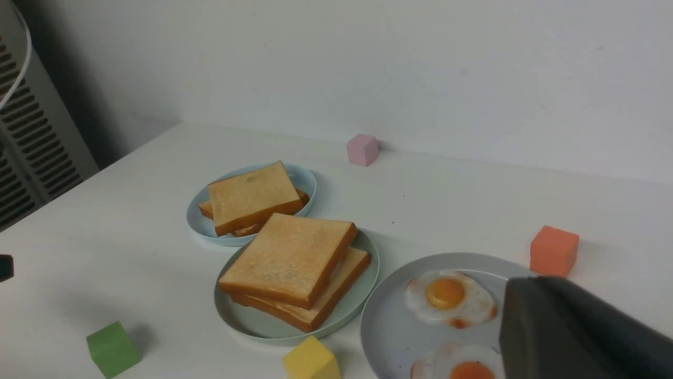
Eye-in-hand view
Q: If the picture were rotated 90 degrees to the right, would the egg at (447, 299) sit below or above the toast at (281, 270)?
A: below
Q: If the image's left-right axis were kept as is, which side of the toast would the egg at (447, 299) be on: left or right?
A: right
